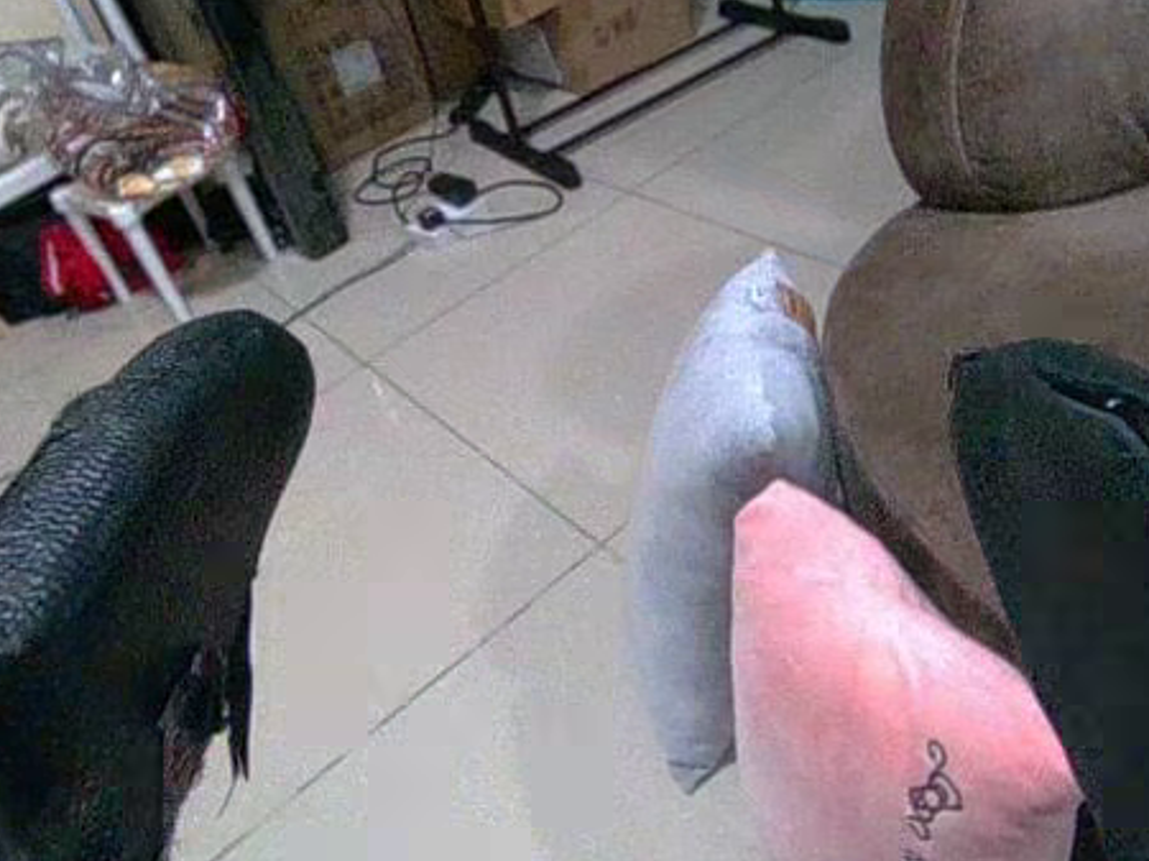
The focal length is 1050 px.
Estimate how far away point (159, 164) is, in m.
1.696
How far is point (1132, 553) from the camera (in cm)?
7.4
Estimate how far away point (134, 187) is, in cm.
168.4
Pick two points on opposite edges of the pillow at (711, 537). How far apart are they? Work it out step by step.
Real size ≈ 38.8 cm
Edge pixels: (646, 704), (804, 302)
Apparent size = √((804 - 646)² + (704 - 302)²) = 432 px
